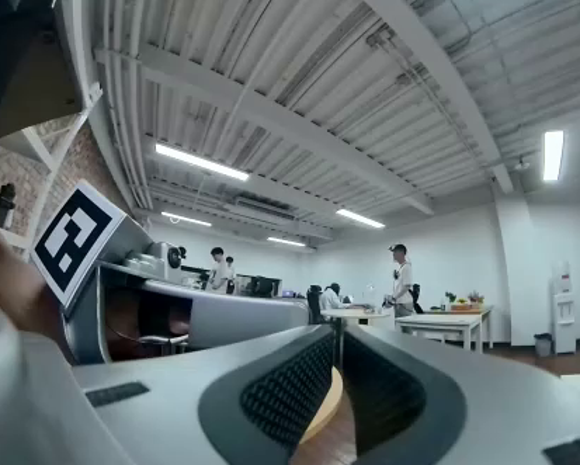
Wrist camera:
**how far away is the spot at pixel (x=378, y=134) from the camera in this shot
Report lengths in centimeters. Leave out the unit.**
221.8

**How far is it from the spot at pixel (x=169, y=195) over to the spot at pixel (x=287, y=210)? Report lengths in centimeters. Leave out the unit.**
251.3

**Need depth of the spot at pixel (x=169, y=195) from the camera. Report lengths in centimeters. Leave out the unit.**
424.5

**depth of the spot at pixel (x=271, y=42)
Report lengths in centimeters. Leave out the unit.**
113.8

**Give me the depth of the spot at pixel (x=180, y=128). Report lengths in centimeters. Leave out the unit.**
265.7

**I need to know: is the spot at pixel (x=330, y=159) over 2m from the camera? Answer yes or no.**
Yes.

